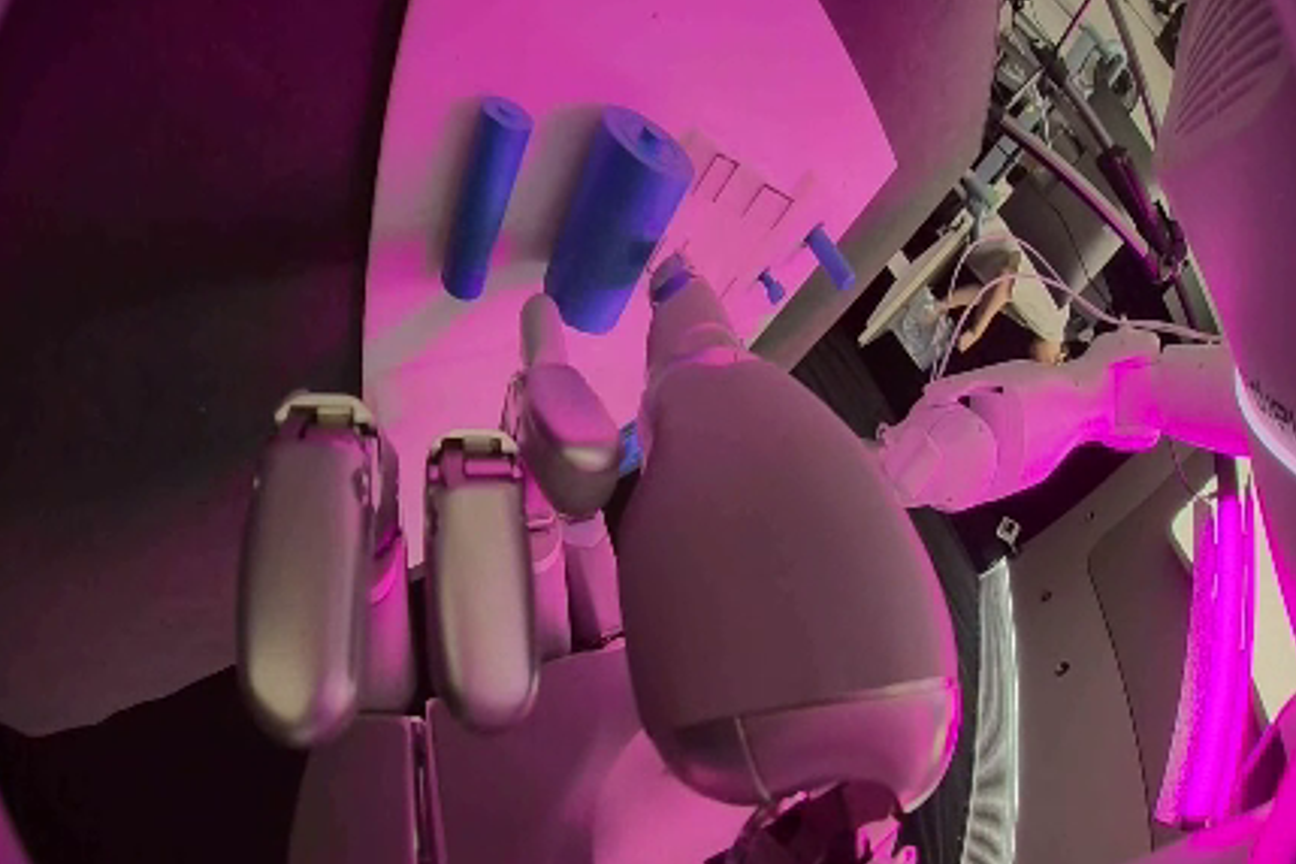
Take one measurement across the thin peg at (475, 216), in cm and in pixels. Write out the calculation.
Actual size: about 4.9 cm
Opposite edges: (451, 293), (511, 103)
Size in pixels = sqrt((511 - 451)^2 + (293 - 103)^2) = 199 px
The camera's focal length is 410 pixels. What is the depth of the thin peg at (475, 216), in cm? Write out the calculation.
Distance from the camera = focal length * actual size / size in pixels = 410 * 4.9 / 199 = 10.1 cm
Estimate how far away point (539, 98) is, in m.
0.100
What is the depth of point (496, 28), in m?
0.079
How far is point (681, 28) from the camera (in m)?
0.106
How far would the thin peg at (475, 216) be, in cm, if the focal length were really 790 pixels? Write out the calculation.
Distance from the camera = focal length * actual size / size in pixels = 790 * 4.9 / 199 = 19.5 cm
